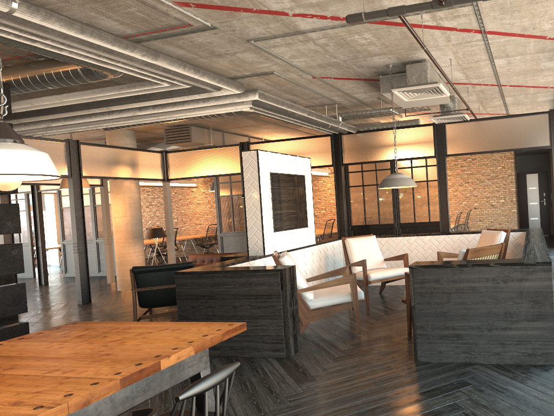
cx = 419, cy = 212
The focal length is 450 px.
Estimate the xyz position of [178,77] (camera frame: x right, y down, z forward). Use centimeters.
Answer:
(-235, -131, 438)

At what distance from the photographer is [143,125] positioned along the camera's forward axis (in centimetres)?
677

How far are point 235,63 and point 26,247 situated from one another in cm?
1082

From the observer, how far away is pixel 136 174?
28.6 feet

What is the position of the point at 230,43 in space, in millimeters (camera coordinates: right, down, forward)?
(-1948, -1734, 4625)

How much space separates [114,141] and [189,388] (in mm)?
8748

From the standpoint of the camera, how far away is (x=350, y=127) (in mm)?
8001

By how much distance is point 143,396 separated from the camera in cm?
178

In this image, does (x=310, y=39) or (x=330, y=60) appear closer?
(x=310, y=39)

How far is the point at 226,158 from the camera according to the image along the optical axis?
9039mm

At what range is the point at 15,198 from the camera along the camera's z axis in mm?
11813

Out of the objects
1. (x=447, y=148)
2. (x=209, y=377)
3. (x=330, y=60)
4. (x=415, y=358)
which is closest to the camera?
(x=209, y=377)

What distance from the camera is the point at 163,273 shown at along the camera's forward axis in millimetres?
5585

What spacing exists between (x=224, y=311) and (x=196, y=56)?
9.17ft

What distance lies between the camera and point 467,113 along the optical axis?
363 inches

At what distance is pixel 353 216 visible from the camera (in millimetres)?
9551

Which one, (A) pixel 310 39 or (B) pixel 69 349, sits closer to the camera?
(B) pixel 69 349

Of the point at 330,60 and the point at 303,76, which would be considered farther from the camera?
the point at 303,76

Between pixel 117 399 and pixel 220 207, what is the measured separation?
30.7 feet

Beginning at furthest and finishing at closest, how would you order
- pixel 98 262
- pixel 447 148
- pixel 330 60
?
1. pixel 98 262
2. pixel 447 148
3. pixel 330 60

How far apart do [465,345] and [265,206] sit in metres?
3.14

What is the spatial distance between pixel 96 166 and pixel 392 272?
5.84 meters

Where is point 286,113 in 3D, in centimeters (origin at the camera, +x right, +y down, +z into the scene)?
(-187, -139, 630)
